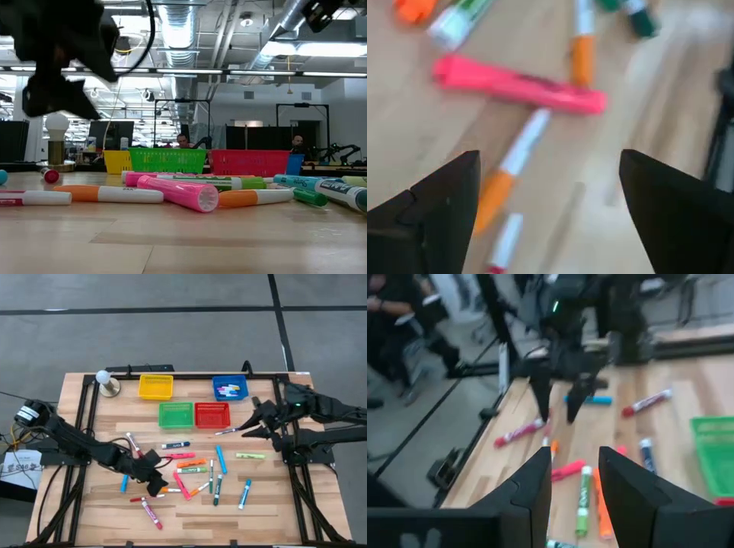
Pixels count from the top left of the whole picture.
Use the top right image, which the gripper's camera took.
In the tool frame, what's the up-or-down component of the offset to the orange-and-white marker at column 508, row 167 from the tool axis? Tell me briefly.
Estimate: 3.8cm down.
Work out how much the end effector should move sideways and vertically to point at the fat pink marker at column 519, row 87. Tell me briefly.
Move 1.4cm left and 0.5cm up to align with the fat pink marker at column 519, row 87.
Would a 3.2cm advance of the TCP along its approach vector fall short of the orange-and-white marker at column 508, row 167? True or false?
True.
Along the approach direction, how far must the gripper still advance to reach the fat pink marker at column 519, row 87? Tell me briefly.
8.5cm.
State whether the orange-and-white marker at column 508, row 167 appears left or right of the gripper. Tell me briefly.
Pretty sure it's left.
